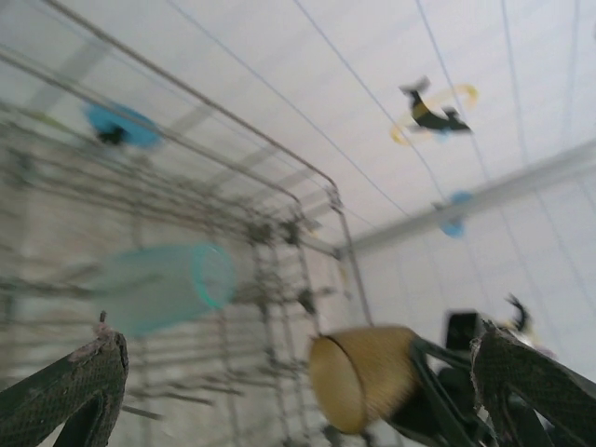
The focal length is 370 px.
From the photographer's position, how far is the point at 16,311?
0.30 m

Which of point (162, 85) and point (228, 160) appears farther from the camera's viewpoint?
point (228, 160)

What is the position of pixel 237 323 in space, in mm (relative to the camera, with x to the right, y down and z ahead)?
(-83, 138, 512)

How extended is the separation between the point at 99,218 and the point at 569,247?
0.80m

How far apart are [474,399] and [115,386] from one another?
26.7 cm

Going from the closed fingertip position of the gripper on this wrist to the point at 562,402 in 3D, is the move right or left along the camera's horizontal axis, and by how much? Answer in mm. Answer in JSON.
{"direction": "right", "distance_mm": 47}

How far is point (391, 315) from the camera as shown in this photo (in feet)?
2.80

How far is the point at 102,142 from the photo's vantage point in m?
0.44

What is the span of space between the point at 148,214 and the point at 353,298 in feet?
1.86

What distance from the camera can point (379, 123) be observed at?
0.52 metres

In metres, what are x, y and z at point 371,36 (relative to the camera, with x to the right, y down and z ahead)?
(0.079, -0.202, 0.388)

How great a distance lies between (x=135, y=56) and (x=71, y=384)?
1.198 ft

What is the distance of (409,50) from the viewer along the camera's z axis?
1.361 feet

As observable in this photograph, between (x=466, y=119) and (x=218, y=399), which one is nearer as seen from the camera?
(x=218, y=399)

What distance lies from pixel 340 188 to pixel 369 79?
25.8cm

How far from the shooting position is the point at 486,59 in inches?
17.66

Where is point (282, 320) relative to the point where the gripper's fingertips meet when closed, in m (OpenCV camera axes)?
(-0.024, 0.120, 0.490)

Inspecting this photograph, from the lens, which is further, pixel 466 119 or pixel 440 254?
pixel 440 254

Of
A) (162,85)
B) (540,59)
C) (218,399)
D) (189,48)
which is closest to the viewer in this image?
(189,48)

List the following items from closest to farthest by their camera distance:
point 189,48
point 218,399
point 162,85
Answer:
point 189,48, point 162,85, point 218,399

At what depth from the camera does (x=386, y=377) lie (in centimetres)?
25.1

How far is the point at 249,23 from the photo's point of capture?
348mm

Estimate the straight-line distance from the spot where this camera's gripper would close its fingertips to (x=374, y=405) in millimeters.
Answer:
177

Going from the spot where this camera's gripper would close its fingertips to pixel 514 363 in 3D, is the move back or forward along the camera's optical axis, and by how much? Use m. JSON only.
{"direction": "back", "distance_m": 0.017}

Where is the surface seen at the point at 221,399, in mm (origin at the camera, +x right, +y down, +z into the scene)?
(-92, 210, 439)

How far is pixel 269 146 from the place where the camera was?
52.5cm

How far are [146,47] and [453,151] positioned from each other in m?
0.50
